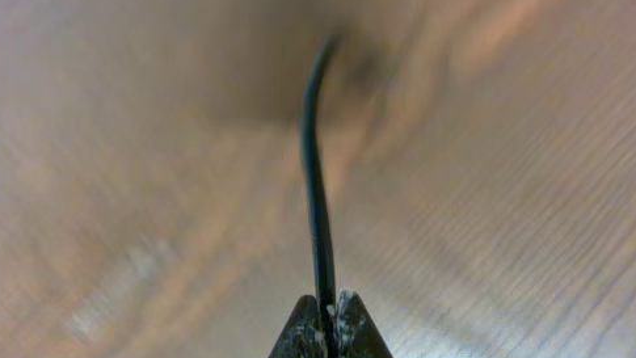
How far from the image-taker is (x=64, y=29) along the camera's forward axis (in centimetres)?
27.3

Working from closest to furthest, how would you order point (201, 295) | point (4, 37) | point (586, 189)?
point (586, 189) < point (201, 295) < point (4, 37)

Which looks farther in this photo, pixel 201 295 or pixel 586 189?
pixel 201 295

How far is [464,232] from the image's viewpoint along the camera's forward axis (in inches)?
8.70

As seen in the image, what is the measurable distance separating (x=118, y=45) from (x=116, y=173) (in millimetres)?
81

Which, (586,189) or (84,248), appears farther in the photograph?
(84,248)

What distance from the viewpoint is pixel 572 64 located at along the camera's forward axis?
219 mm

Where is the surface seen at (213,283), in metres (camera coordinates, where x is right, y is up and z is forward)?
(-0.060, -0.060, 0.242)

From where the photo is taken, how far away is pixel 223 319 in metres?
0.239

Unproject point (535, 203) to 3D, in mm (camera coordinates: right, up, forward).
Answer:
(111, -13, 216)

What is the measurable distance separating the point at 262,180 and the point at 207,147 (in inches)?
1.53

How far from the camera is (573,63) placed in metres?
0.219

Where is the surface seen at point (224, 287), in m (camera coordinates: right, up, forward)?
(-0.053, -0.062, 0.240)

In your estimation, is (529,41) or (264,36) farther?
(264,36)

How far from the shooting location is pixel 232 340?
9.33 inches

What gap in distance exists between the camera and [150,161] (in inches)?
10.03

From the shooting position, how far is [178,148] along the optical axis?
25.2 centimetres

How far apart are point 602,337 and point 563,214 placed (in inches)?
2.47

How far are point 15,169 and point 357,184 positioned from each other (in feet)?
0.716

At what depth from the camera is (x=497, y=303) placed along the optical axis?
0.215 meters

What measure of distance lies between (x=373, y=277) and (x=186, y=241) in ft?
0.356

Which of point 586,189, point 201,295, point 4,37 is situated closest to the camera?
point 586,189

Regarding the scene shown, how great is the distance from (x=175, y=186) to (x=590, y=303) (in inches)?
9.09
